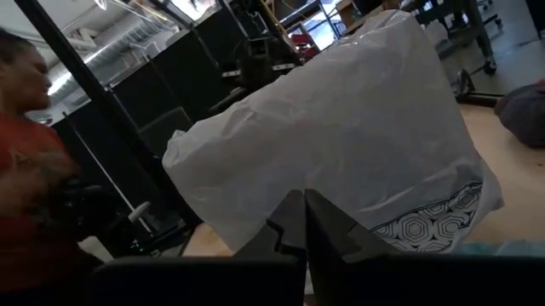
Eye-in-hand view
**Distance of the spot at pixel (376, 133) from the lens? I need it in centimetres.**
16.9 cm.

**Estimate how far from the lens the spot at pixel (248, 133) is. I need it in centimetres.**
16.6 cm.

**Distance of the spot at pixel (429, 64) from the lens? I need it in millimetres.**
169 mm.

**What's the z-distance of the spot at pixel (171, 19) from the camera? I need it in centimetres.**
374.1 cm.

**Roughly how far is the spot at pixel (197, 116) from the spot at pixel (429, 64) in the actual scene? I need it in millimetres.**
2648 mm.

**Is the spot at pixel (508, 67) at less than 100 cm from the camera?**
No.

